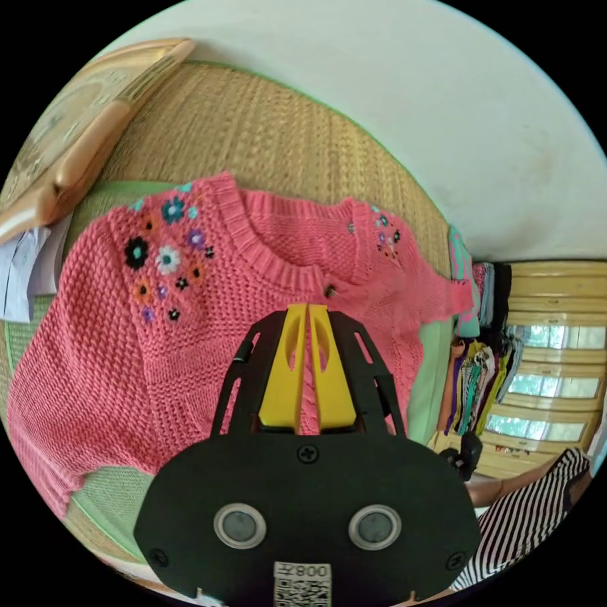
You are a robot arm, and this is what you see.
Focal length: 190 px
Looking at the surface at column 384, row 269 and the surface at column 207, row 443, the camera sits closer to the surface at column 207, row 443.
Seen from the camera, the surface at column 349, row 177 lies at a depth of 0.284 m.
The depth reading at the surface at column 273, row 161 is 0.206 m.
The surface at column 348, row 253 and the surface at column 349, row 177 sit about 0.153 m from each other.
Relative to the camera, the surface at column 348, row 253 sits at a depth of 0.263 m.
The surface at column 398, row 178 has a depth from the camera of 0.379 m.
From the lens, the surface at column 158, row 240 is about 0.133 m away.
